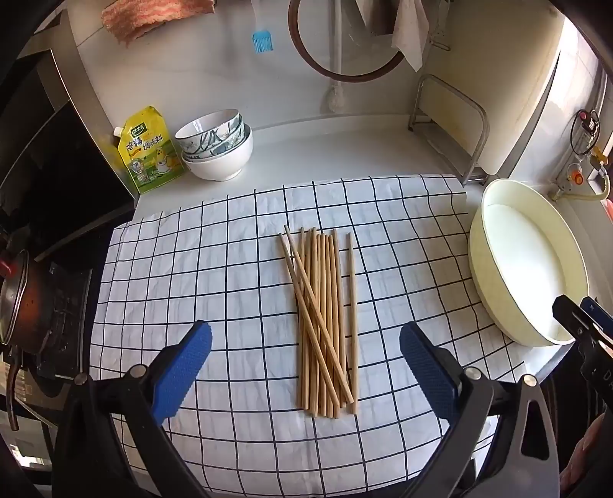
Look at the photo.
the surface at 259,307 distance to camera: 0.285 m
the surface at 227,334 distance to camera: 0.270 m
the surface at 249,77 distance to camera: 0.333 m
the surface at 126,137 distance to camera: 0.331 m
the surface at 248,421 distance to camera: 0.215 m
